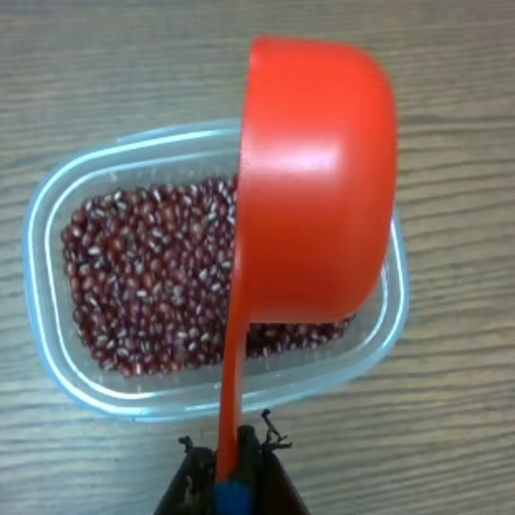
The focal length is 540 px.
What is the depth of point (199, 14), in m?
0.304
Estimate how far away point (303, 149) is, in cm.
9.4
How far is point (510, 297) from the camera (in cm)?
31.3
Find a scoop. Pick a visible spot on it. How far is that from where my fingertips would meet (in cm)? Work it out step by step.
Where the fingertips would meet: at (244, 478), depth ≈ 9.5 cm
Scoop: at (318, 144), depth ≈ 9.5 cm
Forward = object depth − fingertip depth = 9.5 − 9.5 = 0.0 cm
Right of the fingertips ≈ 1.3 cm
Down from the fingertips ≈ -5.9 cm
Straight-line distance = √(forward² + right² + down²) = √(0.0² + 1.3² + (-5.9)²) = 6.0 cm
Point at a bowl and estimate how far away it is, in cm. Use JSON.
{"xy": [181, 153], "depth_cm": 22.7}
